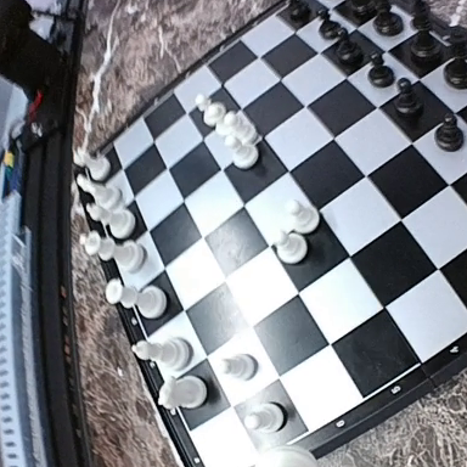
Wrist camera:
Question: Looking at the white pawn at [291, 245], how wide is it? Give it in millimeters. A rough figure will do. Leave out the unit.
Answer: 16

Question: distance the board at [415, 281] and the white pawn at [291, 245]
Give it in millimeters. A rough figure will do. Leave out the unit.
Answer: 64

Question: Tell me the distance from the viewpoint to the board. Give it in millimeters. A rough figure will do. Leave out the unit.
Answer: 194

